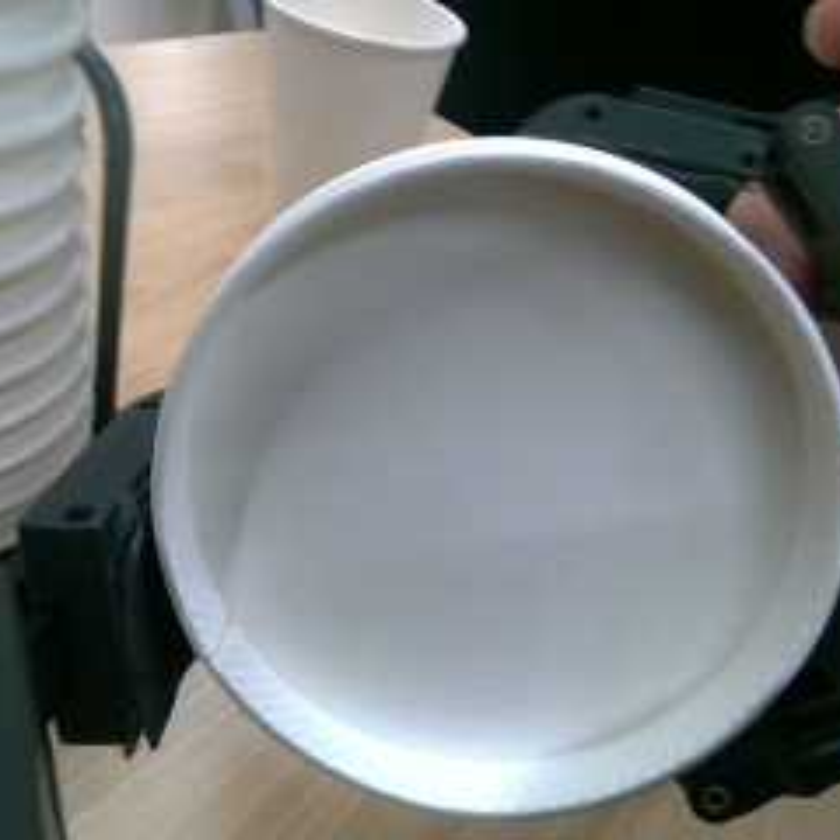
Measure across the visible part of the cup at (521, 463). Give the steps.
Physical size ≈ 6.7 cm
Edge pixels: (264, 721), (744, 241)
Size in the image = sqrt((744 - 264)^2 + (721 - 241)^2) = 679 px
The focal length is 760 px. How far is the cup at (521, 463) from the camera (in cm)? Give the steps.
Depth = focal length * physical size / size in the image = 760 * 6.7 / 679 = 7.5 cm
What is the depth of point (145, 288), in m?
0.325
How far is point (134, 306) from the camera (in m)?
0.315
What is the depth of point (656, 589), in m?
0.080
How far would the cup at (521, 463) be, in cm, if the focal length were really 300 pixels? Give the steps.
Depth = focal length * physical size / size in the image = 300 * 6.7 / 679 = 3.0 cm
